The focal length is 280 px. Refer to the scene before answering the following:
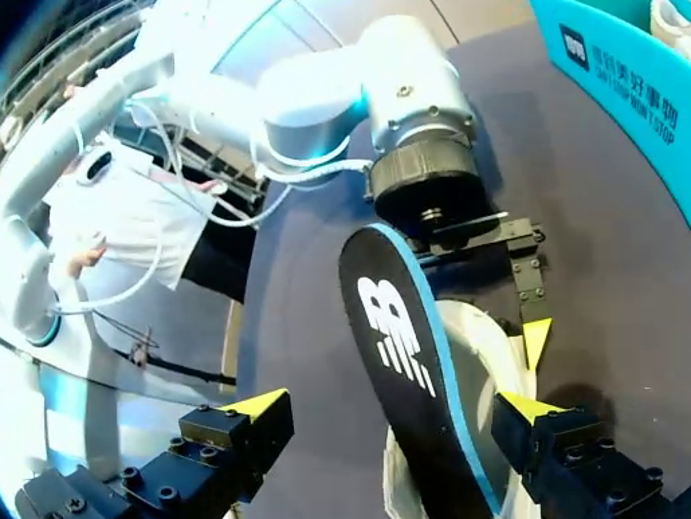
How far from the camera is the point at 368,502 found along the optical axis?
20.2cm

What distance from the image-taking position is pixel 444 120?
19.7cm

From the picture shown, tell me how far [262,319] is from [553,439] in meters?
0.446

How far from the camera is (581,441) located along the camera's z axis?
0.045 metres

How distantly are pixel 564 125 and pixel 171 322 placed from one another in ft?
7.976

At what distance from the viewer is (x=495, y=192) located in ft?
0.847

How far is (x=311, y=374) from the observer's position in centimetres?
32.2

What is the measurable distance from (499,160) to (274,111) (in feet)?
0.800

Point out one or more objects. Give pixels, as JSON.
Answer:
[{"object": "insole", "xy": [396, 364]}]

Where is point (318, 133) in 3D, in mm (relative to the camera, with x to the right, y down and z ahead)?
(-32, -131, 274)

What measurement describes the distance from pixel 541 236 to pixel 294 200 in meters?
0.462

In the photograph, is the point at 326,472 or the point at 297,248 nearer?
the point at 326,472

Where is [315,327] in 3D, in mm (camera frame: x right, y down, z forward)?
(-39, 86, 351)

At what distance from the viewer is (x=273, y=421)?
0.294ft

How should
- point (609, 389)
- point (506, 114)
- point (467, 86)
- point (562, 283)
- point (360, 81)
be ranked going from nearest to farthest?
1. point (609, 389)
2. point (562, 283)
3. point (360, 81)
4. point (506, 114)
5. point (467, 86)

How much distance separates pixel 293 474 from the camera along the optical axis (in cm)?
27.7

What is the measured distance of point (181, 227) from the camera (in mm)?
762

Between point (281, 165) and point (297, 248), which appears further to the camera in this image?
point (297, 248)
